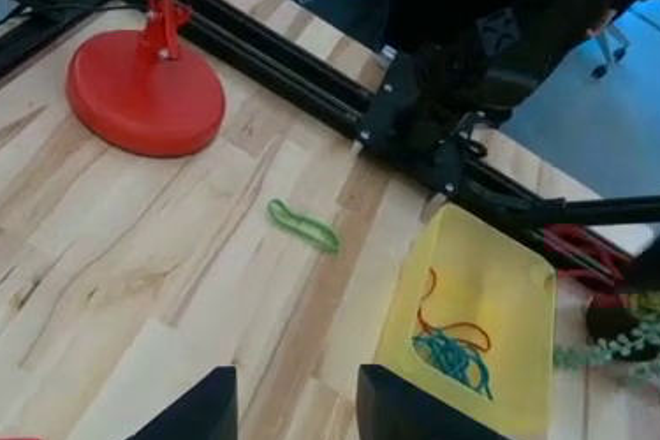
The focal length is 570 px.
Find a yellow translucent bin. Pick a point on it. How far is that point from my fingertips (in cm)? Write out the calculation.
Where the fingertips would meet: at (304, 392), depth ≈ 11.0 cm
Yellow translucent bin: at (497, 280), depth ≈ 58.0 cm
Forward = object depth - fingertip depth = 58.0 - 11.0 = 47.0 cm
Right of the fingertips ≈ 24.0 cm
Down from the fingertips ≈ -3.1 cm
Straight-line distance = √(forward² + right² + down²) = √(47.0² + 24.0² + (-3.1)²) = 52.9 cm
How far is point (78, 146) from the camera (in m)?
0.494
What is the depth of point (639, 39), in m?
3.633
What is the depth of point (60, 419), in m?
0.370
